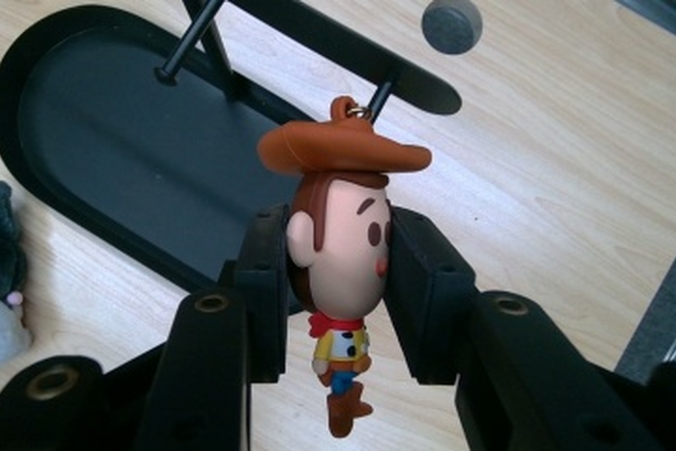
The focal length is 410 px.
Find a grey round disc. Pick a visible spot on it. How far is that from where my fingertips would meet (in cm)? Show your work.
Where the fingertips would meet: pixel (335, 249), depth ~ 11.2 cm
Grey round disc: pixel (451, 23), depth ~ 33.1 cm
Forward = object depth - fingertip depth = 33.1 - 11.2 = 21.9 cm
Right of the fingertips ~ 11.2 cm
Down from the fingertips ~ -17.1 cm
Straight-line distance = sqrt(forward**2 + right**2 + down**2) = sqrt(21.9**2 + 11.2**2 + (-17.1)**2) = 30.0 cm
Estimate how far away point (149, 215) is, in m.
0.319
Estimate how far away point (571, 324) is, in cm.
32.5
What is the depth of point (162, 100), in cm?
32.0
